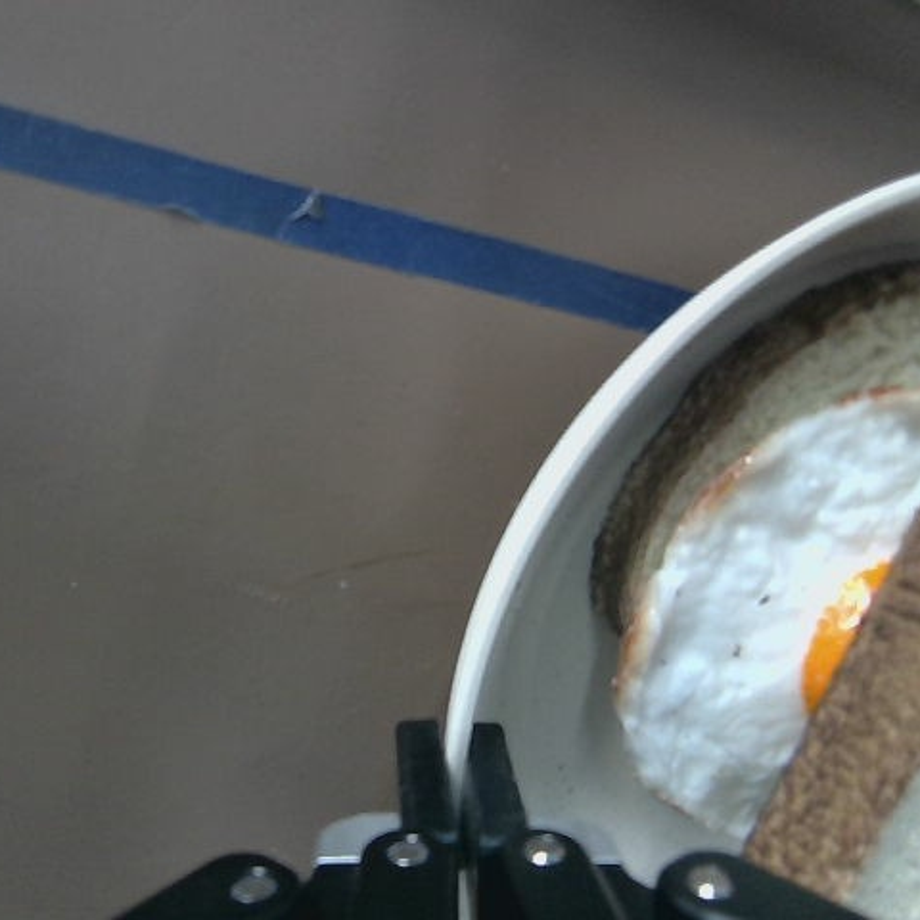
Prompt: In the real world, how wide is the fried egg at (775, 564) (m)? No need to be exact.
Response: 0.03m.

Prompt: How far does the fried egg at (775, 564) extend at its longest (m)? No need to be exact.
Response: 0.08m.

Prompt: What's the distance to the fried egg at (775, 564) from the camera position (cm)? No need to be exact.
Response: 15cm.

